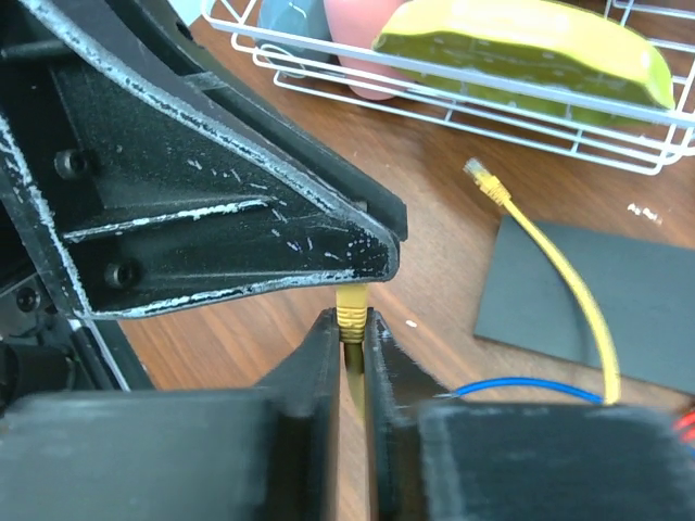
Given 20cm, is pixel (623,307) nearer the camera than that?
[A] No
[B] Yes

[A]

Which one is more distant from the lens: pixel (295,68) or pixel (571,106)?
[A] pixel (571,106)
[B] pixel (295,68)

[B]

From the camera, how far is pixel (480,258)?
[A] 77.4cm
[B] 165.5cm
[C] 36.2cm
[D] 354.0cm

[C]

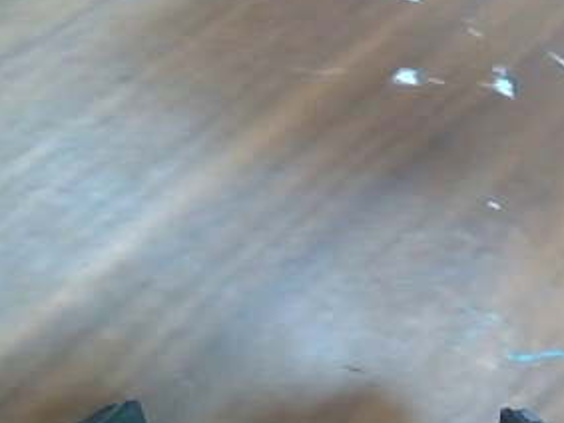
Given 40cm, is pixel (168,194) nearer the camera than that?
[A] Yes
[B] No

[A]

From the camera, how far is pixel (473,150)?
[A] 18.5cm
[B] 39.0cm
[C] 12.7cm
[D] 26.8cm

[A]

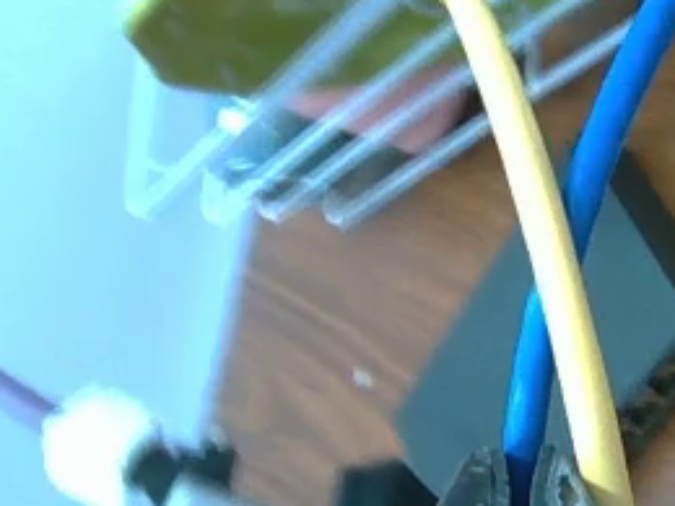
Given 70cm, is pixel (512,227) nearer the camera than that?
[A] No
[B] Yes

[B]

From the camera, how far is pixel (229,92)?
[A] 38.2cm
[B] 75.3cm
[C] 19.4cm
[D] 148.4cm

[A]

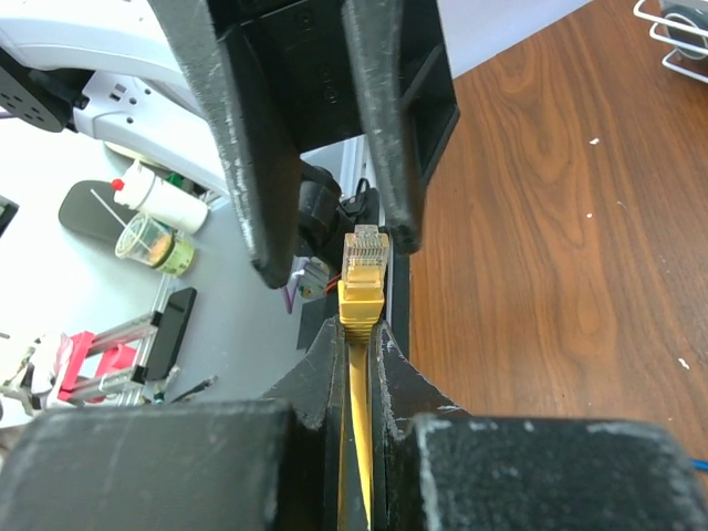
Given 7cm, is pixel (268,45) nearer the camera than that?
[A] No
[B] Yes

[A]

From the camera, how far is pixel (326,314)?
[A] 79.2cm
[B] 38.1cm
[C] 54.9cm

[C]

